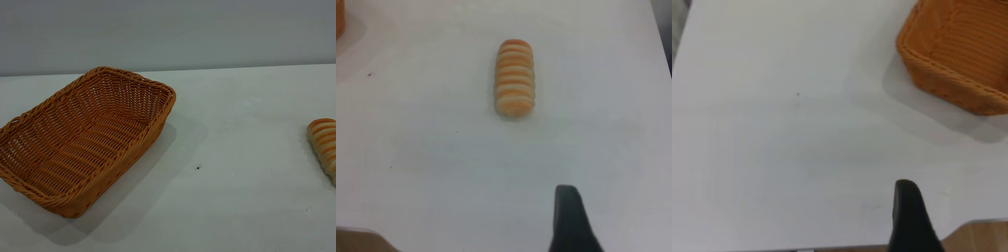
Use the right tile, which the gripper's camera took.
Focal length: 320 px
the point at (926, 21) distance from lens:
48 centimeters
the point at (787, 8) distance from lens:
59 centimeters
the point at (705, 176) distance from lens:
45 centimeters
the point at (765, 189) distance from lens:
44 centimeters
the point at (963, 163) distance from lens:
44 centimeters
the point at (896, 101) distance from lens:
49 centimeters
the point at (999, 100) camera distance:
38 centimeters
